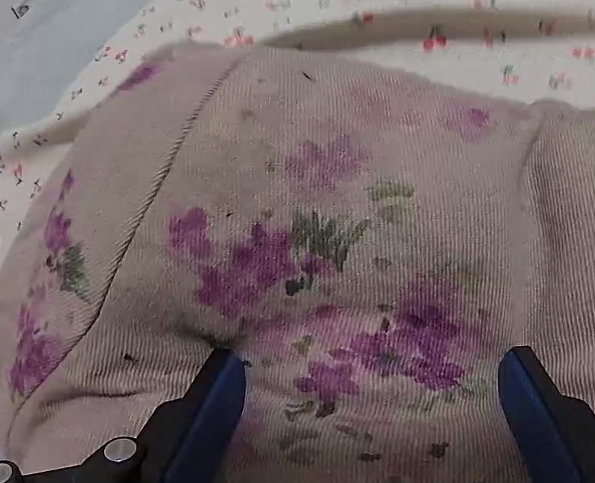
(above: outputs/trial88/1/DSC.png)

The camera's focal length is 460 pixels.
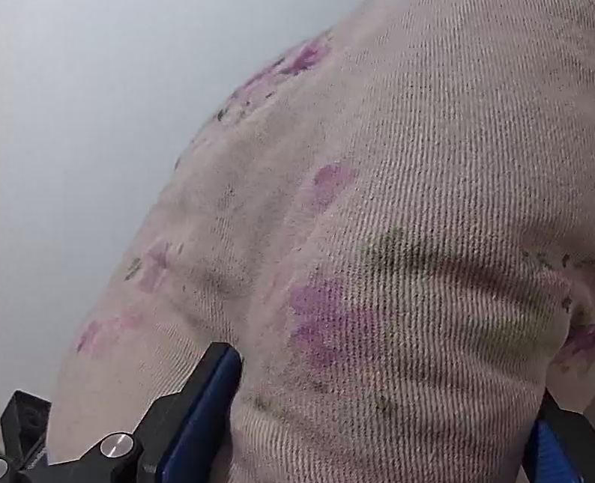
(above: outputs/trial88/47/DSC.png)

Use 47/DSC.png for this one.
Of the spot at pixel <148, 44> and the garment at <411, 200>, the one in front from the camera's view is the garment at <411, 200>.
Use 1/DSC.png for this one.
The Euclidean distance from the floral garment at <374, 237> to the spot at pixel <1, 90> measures 52.9 cm.
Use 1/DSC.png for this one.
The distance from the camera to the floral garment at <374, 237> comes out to 12.2 cm.
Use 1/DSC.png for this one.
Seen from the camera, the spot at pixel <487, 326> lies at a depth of 11.1 cm.
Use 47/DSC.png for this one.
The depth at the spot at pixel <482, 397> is 8.4 cm.
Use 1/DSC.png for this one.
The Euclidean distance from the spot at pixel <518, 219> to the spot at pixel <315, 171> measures 5.9 cm.
